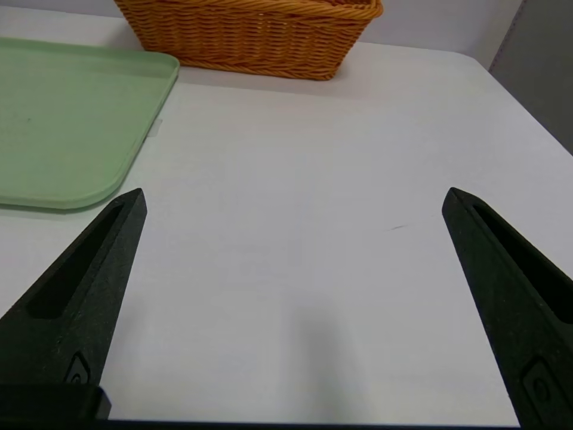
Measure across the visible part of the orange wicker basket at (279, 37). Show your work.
Physical size: about 23.5 cm
Edge pixels: (139, 40), (356, 40)
Size in pixels = 356 - 139 = 217 px
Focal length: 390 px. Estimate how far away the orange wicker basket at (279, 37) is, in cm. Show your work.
Depth = focal length * physical size / size in pixels = 390 * 23.5 / 217 = 42.2 cm
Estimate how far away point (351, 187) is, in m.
0.30
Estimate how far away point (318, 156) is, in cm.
33.0
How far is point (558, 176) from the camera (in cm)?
34.2
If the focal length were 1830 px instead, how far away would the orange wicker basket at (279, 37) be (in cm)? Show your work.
Depth = focal length * physical size / size in pixels = 1830 * 23.5 / 217 = 198.2 cm
